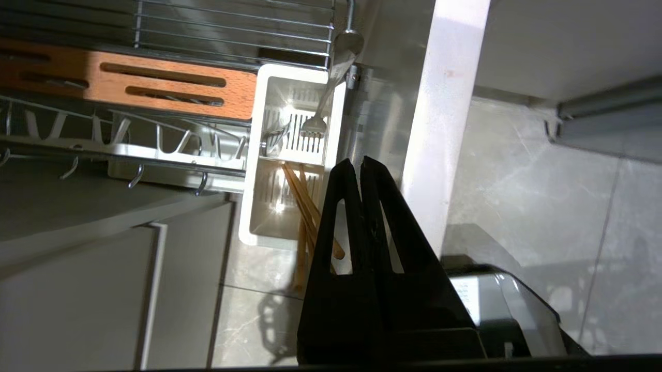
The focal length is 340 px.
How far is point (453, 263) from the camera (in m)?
0.888
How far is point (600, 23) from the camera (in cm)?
45.1
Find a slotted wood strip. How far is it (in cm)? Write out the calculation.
Location: (154, 87)
Edges: (122, 105), (128, 55)
Span in pixels = sqrt((128 - 122)**2 + (105 - 55)**2) = 50 px
Physical span ~ 4.8 cm
Depth = focal length * physical span / span in pixels = 340 * 4.8 / 50 = 32.6 cm
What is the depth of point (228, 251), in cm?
88.5
